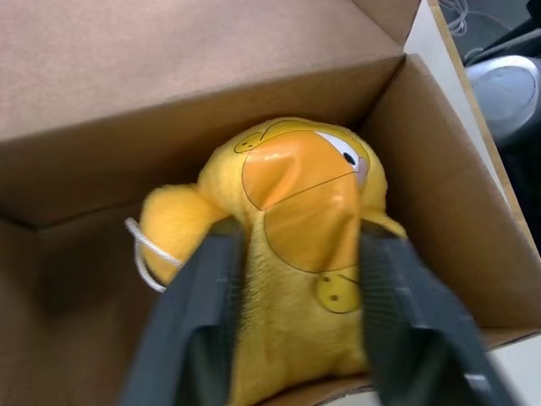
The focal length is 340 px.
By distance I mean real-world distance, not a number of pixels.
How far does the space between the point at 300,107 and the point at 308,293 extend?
0.198ft

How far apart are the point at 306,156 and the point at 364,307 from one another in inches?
1.64

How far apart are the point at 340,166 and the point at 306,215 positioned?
0.68 inches

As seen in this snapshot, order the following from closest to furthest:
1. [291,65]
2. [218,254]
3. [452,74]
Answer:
[218,254] < [291,65] < [452,74]

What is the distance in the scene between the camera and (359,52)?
10.2 centimetres

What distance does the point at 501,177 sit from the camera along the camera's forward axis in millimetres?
167

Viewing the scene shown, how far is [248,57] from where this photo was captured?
0.322 ft

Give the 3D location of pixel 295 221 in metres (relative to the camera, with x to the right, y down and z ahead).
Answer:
(0.007, 0.004, 0.088)

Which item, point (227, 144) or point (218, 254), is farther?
point (227, 144)

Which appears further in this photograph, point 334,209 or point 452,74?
point 452,74

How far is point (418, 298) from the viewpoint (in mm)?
63

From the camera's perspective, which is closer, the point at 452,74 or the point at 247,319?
the point at 247,319

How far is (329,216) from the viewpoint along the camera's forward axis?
8.8cm

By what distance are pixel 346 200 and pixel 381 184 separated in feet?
0.086

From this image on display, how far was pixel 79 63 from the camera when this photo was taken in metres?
0.092

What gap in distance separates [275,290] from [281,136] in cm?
4.3

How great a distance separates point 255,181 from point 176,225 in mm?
26

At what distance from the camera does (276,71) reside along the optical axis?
98 mm

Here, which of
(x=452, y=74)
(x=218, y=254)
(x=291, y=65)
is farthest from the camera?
(x=452, y=74)

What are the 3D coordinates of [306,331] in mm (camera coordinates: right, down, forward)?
(10, 34, 88)

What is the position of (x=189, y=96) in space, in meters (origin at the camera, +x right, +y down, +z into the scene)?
(-0.023, -0.030, 0.094)

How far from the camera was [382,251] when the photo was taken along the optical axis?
7.5cm

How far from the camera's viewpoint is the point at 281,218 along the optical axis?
0.088 m
